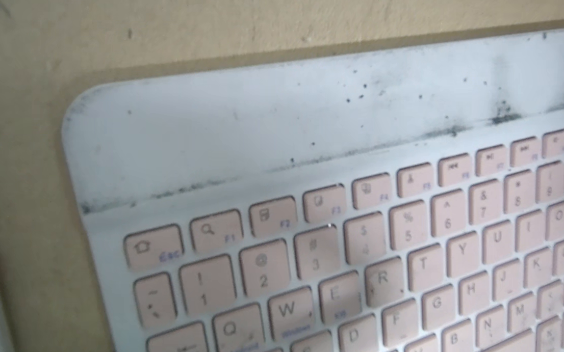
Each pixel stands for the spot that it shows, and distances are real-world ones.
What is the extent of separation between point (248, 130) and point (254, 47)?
0.020 meters

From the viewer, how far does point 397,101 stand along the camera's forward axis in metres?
0.100

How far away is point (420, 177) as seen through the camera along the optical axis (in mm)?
109

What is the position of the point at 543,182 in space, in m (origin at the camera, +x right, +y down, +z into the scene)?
(0.101, 0.002, 0.127)

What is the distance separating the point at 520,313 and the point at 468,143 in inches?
3.13

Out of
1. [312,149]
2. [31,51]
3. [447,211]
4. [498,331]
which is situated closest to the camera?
[31,51]

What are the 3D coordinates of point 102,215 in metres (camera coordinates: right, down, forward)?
(-0.043, 0.009, 0.085)

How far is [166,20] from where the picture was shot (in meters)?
0.079

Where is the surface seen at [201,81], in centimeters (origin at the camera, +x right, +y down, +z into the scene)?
(-2.0, -2.2, 8.3)

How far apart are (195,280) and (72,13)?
0.067m

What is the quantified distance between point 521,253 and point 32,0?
0.172 metres

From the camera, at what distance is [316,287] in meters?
0.108

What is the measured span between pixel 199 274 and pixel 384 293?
6.2 centimetres

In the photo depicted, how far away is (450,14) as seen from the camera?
0.100 meters

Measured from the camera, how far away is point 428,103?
10.3cm

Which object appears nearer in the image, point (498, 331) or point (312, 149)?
point (312, 149)

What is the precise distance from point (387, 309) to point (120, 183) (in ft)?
0.305

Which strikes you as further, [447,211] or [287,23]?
[447,211]

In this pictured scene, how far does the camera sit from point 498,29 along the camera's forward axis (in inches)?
4.21

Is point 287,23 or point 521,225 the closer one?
point 287,23

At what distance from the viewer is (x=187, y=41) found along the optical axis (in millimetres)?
81

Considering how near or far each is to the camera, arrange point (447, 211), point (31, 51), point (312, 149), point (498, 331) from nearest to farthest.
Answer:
point (31, 51) < point (312, 149) < point (447, 211) < point (498, 331)

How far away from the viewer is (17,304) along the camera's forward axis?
0.086 metres
